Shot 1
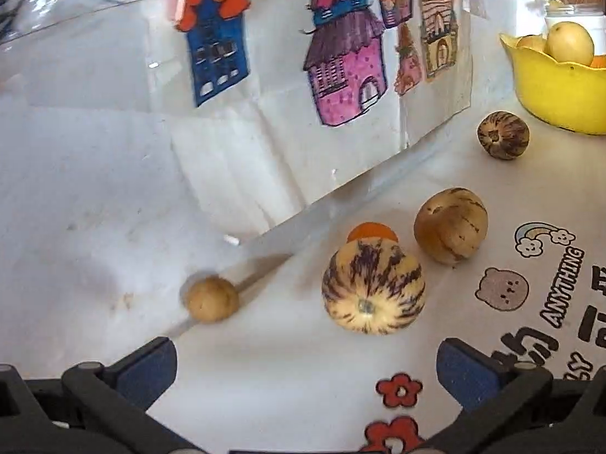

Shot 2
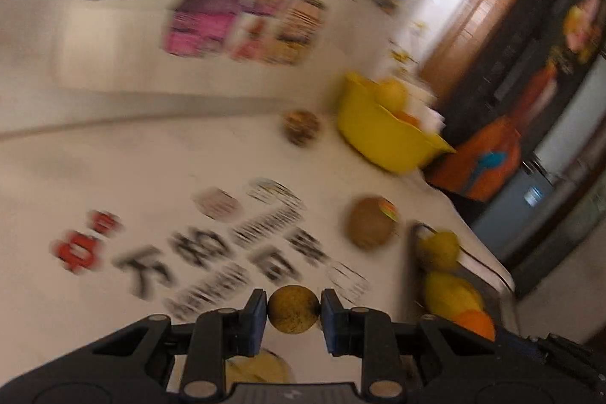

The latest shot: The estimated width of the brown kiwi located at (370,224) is 0.052m.
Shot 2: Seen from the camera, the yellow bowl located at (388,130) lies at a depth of 0.436m.
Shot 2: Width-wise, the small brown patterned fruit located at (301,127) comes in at 0.050m.
